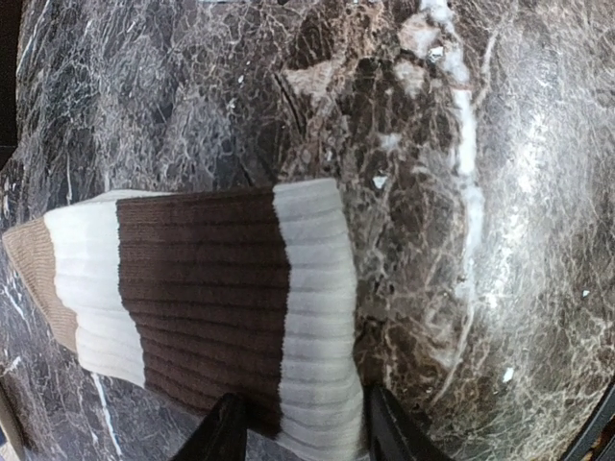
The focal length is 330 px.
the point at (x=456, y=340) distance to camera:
8.5 centimetres.
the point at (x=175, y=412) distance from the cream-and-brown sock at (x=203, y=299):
6.8 centimetres.
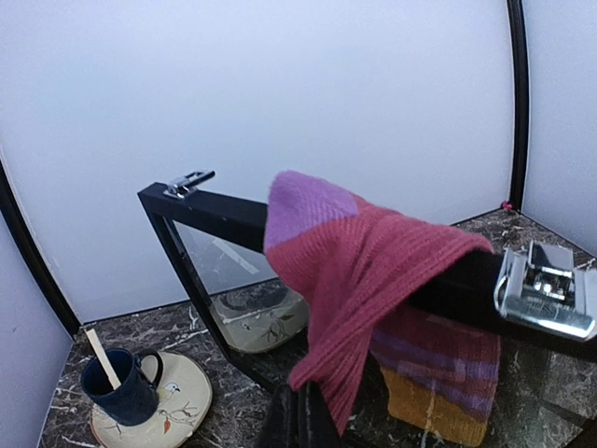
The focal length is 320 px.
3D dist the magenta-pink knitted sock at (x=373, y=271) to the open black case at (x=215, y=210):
11.7 centimetres.
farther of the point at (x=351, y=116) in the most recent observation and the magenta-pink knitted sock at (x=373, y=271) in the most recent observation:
The point at (x=351, y=116) in the most recent observation.
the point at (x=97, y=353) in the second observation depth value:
37.6 centimetres.
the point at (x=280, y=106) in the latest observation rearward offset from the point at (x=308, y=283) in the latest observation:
42.3 centimetres.
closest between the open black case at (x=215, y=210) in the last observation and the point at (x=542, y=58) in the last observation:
The open black case at (x=215, y=210) in the last observation.
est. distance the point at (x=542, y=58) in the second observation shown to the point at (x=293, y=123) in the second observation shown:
64.0 centimetres.
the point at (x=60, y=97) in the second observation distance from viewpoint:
43.8 centimetres.
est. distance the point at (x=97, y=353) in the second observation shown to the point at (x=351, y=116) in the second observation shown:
58.7 centimetres.
